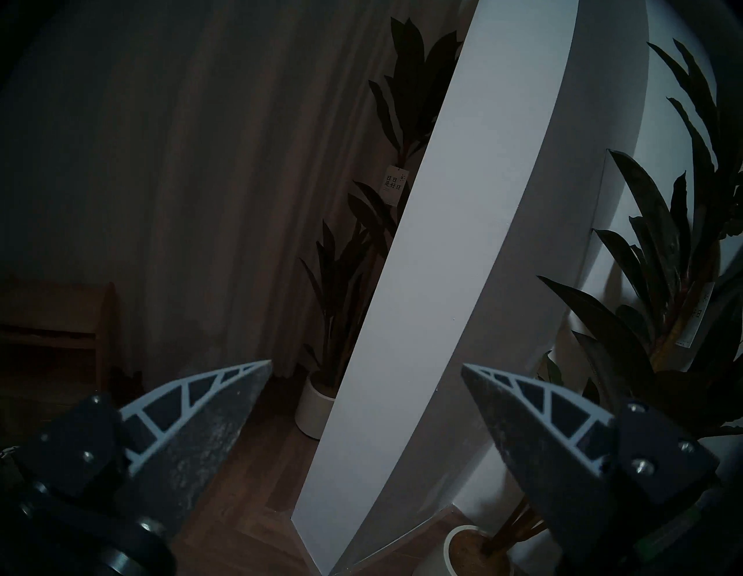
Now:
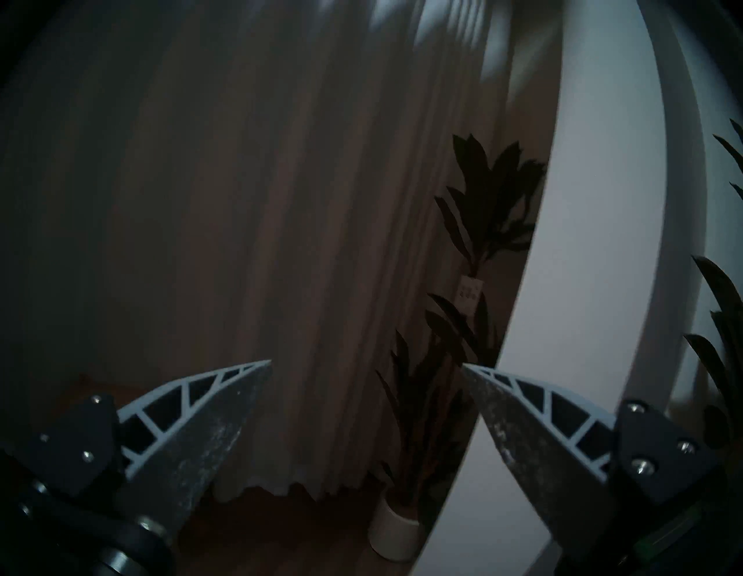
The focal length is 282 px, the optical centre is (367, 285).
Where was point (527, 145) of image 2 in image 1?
hidden
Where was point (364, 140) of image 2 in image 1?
[297, 16]
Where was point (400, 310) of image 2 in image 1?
[329, 204]
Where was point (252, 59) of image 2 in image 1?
out of view
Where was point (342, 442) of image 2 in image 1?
[270, 332]
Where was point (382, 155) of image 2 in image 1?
[316, 34]
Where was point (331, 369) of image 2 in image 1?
[256, 260]
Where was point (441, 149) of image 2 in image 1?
[381, 37]
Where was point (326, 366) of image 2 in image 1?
[251, 257]
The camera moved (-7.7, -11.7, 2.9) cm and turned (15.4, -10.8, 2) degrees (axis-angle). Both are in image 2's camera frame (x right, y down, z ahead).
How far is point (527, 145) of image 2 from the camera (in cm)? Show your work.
Same point in image 1: hidden, so can't triangulate
Depth ≈ 123.4 cm
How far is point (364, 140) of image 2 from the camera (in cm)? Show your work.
Same point in image 1: (297, 16)
Lens distortion: too large to triangulate
Depth ≈ 100.1 cm
